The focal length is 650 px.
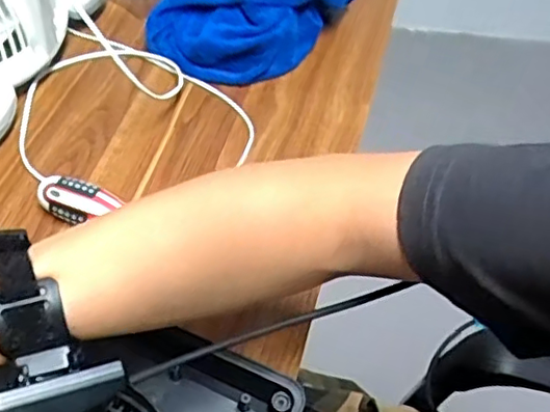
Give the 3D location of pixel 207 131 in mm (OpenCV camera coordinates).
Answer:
(-67, -74, 637)

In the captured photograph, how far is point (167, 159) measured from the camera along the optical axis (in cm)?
60.4

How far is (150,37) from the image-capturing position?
2.243ft

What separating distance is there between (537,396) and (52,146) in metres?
0.51

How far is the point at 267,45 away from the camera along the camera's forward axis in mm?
670

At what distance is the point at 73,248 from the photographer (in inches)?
12.44

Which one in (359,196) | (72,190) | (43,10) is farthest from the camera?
(43,10)

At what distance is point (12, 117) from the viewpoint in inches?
23.25

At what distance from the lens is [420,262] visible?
321 millimetres

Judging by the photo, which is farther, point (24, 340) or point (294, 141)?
point (294, 141)

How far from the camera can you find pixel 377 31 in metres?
0.78

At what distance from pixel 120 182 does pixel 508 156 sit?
35.8cm

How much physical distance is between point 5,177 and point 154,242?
1.044 feet

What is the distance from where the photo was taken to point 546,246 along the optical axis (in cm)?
29.4

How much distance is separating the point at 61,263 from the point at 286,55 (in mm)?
436

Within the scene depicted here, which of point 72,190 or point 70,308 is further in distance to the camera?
point 72,190

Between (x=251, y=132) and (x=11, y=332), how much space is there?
37.5 cm

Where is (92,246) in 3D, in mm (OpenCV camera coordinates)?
(-91, 20, 315)

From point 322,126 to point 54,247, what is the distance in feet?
1.26

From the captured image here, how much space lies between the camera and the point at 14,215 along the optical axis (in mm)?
550

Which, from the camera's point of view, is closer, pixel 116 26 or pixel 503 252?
pixel 503 252

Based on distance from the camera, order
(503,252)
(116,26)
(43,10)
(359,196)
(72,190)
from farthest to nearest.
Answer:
(116,26) → (43,10) → (72,190) → (359,196) → (503,252)

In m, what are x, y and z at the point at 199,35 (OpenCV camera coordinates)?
(-0.078, -0.173, 0.657)
